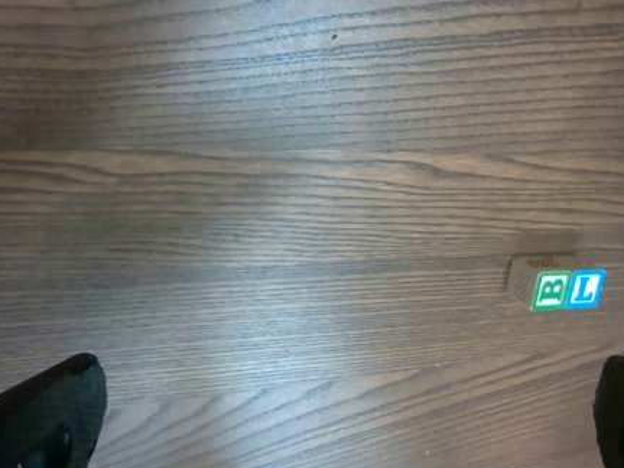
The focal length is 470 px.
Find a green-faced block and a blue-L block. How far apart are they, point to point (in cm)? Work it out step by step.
Green-faced block: at (553, 280), depth ≈ 32.6 cm
Blue-L block: at (587, 291), depth ≈ 33.5 cm
Difference in the image plane ≈ 3.0 cm
Depth difference = 33.5 − 32.6 = 0.9 cm
Distance = √(difference in the image plane² + depth difference²) = √(3.0² + 0.9²) = 3.1 cm
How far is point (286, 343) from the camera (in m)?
0.31
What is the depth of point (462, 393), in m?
0.38
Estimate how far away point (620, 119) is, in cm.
34.4
